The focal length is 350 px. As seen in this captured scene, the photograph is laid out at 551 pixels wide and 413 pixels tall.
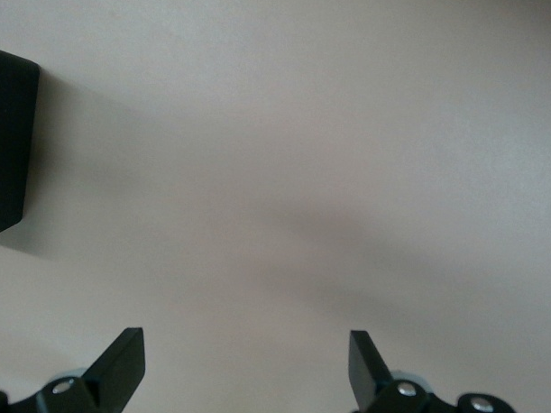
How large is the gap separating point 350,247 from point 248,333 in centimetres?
20.1

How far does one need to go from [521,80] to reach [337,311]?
0.386 metres

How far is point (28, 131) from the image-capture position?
45.0cm

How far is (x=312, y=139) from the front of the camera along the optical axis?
0.455m

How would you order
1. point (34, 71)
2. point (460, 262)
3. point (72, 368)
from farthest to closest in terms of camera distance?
point (72, 368)
point (460, 262)
point (34, 71)

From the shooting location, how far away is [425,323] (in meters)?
0.514

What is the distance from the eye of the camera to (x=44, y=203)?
483mm

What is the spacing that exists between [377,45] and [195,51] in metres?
0.224

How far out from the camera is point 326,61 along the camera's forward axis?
433 mm

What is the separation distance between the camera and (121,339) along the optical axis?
135mm

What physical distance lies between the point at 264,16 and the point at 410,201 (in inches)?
11.84

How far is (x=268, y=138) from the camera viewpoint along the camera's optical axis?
456 millimetres

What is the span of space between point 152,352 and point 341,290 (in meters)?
0.306

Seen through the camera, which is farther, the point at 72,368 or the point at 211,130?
the point at 72,368

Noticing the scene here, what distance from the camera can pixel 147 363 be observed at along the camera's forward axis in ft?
1.776

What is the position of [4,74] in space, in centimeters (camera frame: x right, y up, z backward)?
(-29.9, 14.6, -38.2)

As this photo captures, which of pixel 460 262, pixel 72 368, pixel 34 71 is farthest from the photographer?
pixel 72 368

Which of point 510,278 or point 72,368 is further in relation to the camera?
point 72,368

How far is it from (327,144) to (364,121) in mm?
55

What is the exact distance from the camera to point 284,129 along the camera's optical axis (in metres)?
0.453

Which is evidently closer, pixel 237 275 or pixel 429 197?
pixel 429 197

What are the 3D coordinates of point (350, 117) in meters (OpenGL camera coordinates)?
(0.096, 0.114, -0.448)

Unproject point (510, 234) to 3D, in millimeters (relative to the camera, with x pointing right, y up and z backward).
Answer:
(326, -39, -479)
